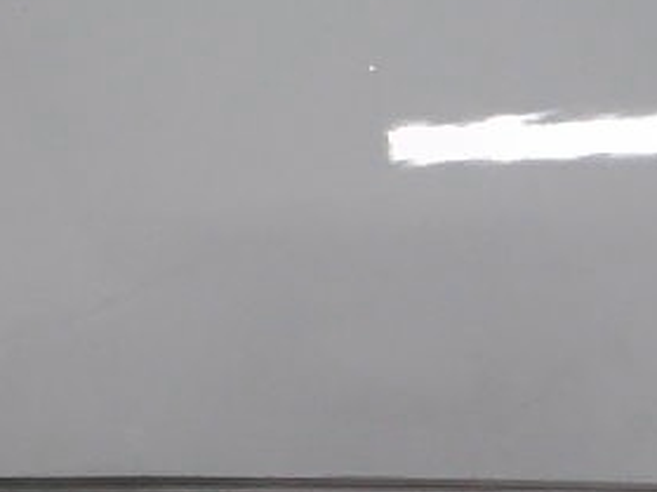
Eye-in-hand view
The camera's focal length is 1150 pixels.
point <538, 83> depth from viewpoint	0.352 m
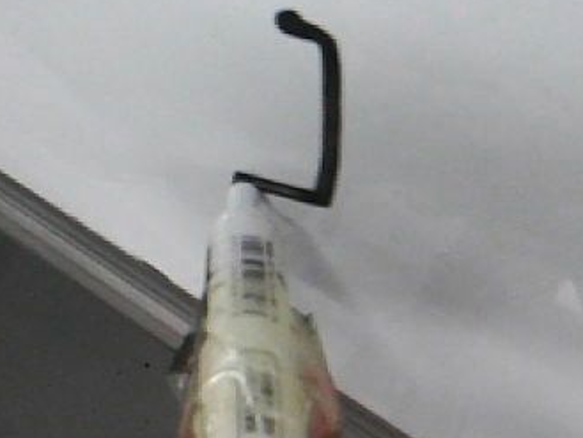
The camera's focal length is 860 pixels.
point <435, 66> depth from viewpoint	0.141 m
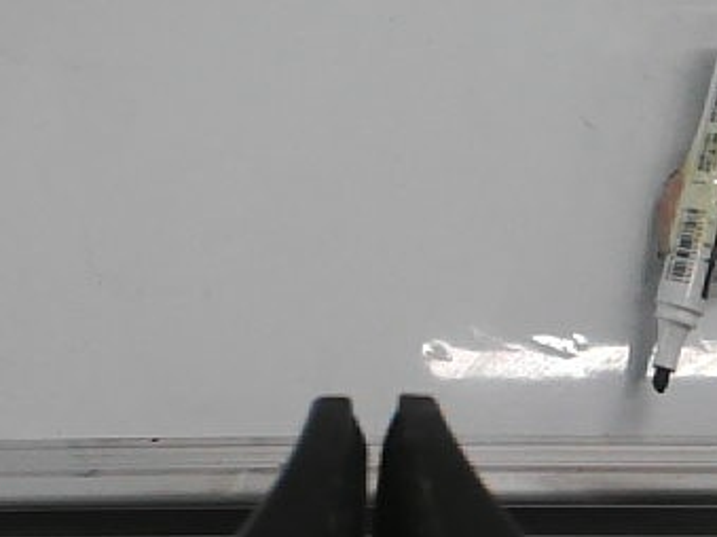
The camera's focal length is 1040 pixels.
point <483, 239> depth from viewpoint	0.343 m
